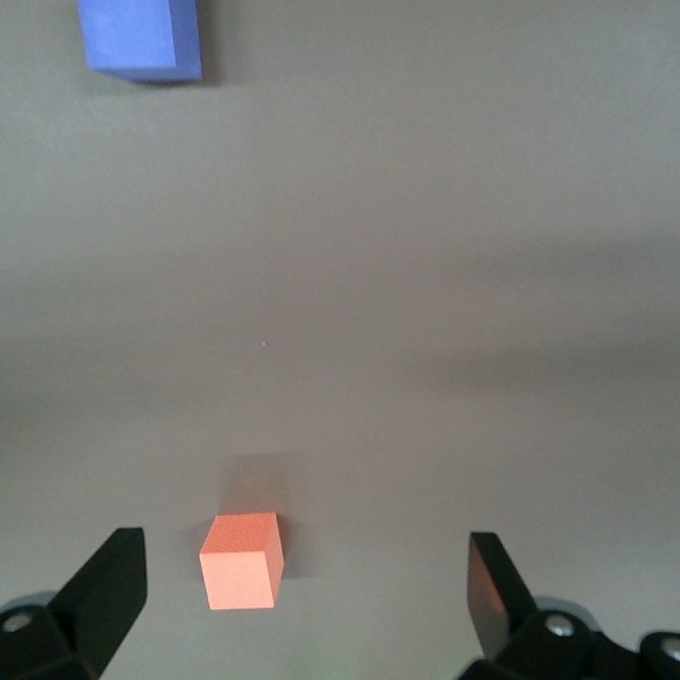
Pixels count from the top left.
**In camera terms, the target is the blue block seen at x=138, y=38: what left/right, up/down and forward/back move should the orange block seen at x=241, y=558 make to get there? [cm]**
Left by 4.2 centimetres, up by 39.2 centimetres and back by 13.2 centimetres.

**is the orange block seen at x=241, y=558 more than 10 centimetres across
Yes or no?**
No.

